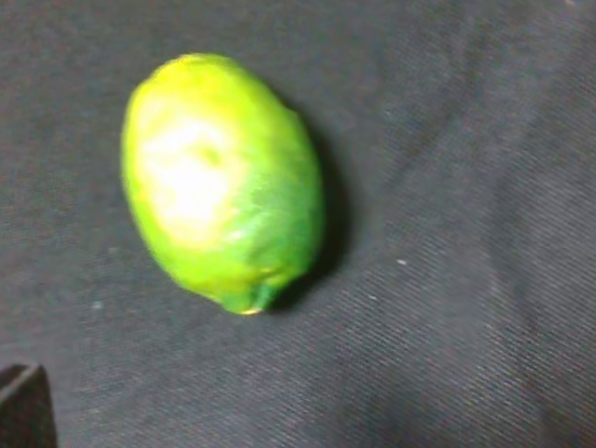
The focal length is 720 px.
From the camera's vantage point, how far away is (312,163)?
232 millimetres

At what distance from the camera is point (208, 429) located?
10.44 inches

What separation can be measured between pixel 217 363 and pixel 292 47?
12.2 centimetres

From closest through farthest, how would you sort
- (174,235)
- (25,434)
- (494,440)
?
(25,434)
(174,235)
(494,440)

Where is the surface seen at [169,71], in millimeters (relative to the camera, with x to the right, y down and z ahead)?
(-41, -49, 235)

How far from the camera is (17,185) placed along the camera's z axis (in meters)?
0.277

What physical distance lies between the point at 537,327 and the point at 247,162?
0.412ft

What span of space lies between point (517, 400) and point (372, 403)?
0.170 ft

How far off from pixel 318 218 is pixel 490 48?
9.9 centimetres

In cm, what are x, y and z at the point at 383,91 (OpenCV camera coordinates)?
(3.2, -5.0, 27.3)

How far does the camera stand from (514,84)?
271 millimetres

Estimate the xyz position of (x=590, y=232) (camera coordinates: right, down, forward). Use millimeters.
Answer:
(107, 3, 265)

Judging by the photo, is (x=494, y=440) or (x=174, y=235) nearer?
(x=174, y=235)

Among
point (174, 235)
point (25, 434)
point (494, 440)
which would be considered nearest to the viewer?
point (25, 434)

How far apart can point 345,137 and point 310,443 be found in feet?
0.372

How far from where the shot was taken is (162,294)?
0.888ft

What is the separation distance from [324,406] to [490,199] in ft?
0.319

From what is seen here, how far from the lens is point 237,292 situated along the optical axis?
0.229 m

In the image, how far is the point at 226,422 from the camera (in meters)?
0.265

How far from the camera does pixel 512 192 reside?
0.268 m

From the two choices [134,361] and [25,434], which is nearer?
[25,434]

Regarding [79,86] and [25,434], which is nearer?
[25,434]

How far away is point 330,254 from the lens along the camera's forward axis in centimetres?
26.9
